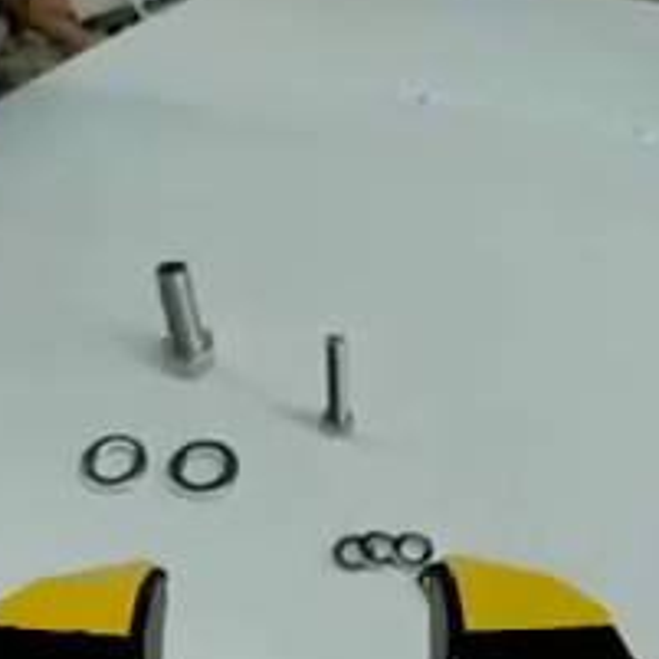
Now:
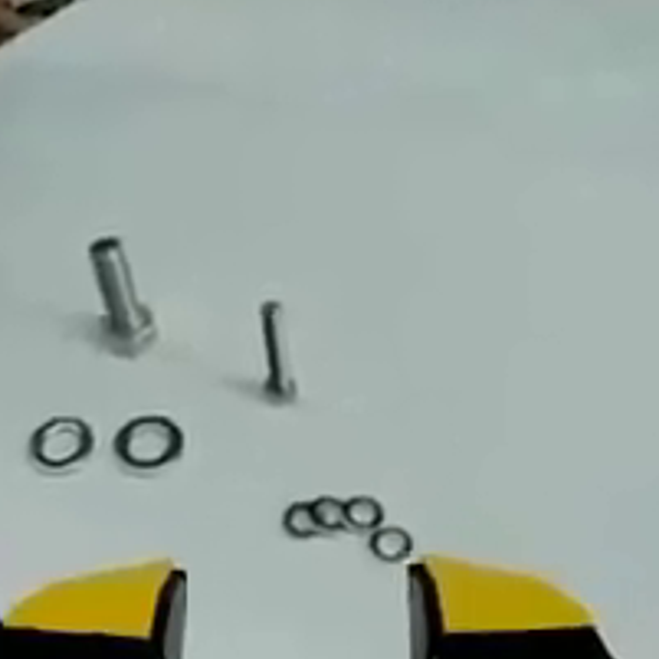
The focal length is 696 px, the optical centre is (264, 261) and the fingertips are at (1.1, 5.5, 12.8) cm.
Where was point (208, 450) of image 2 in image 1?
[262, 478]
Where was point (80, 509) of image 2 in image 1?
[129, 528]
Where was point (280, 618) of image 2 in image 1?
[324, 652]
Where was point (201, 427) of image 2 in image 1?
[257, 455]
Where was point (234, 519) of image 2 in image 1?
[284, 548]
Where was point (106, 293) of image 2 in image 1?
[169, 315]
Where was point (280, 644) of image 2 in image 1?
out of view
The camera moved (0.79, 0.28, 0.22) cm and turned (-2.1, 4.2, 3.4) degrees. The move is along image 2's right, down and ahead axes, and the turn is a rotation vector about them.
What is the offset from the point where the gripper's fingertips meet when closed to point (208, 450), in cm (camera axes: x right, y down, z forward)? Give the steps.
Match in image 1: (262, 478)
Lens distortion: too large to triangulate
Depth by eye ≈ 33.6 cm
Right of the camera ≈ -2.8 cm
Down from the camera ≈ 9.4 cm
From the fingertips = (right, down, depth) − fingertips = (-2.8, 9.4, 33.6) − (1.1, 5.5, 12.8) = (-3.9, 3.9, 20.8) cm
Would the fingertips close on that exact spot? no
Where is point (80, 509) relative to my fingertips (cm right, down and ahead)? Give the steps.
Match in image 1: (129, 528)
Lens distortion: too large to triangulate
Depth by eye ≈ 31.2 cm
Right of the camera ≈ -8.9 cm
Down from the camera ≈ 12.0 cm
From the fingertips = (right, down, depth) − fingertips = (-8.9, 12.0, 31.2) − (1.1, 5.5, 12.8) = (-10.0, 6.5, 18.4) cm
Would the fingertips close on that exact spot? no
